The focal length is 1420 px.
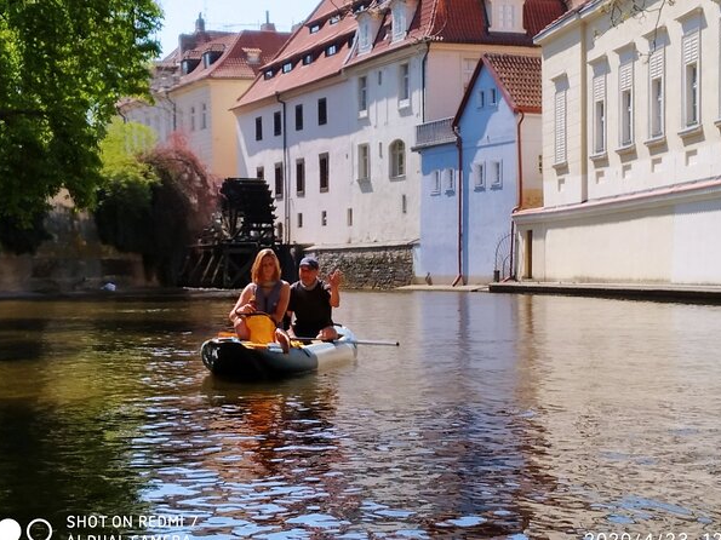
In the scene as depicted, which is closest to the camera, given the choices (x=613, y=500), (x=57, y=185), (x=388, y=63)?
(x=613, y=500)

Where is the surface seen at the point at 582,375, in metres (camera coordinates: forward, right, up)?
(15.03, 2.36, -1.13)

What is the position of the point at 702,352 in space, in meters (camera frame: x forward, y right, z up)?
(17.63, 4.27, -1.04)

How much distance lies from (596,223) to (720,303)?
1152cm

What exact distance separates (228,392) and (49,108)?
15341mm

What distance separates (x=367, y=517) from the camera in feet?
24.1

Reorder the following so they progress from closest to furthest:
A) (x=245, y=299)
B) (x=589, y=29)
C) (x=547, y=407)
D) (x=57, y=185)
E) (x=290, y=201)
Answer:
(x=547, y=407)
(x=245, y=299)
(x=57, y=185)
(x=589, y=29)
(x=290, y=201)

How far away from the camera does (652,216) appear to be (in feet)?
123

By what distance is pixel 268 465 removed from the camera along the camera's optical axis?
9.07m

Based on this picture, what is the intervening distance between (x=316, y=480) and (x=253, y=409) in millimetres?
3924

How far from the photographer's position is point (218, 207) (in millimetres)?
63444

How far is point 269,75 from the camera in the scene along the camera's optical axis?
7424 cm

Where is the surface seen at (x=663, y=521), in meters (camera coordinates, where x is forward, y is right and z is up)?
(7.10, 1.52, -1.26)

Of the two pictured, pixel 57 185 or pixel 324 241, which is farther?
pixel 324 241

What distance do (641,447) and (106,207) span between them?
165ft

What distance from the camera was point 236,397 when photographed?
13.3 m

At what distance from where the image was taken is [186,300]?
4334 centimetres

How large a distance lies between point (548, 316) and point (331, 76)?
38.4 metres

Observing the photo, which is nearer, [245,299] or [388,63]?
[245,299]

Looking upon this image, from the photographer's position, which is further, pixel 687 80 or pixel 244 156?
pixel 244 156

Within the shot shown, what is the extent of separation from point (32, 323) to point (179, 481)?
2119 centimetres

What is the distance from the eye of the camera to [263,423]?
11.3 metres

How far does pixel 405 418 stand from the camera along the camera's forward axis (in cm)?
1146
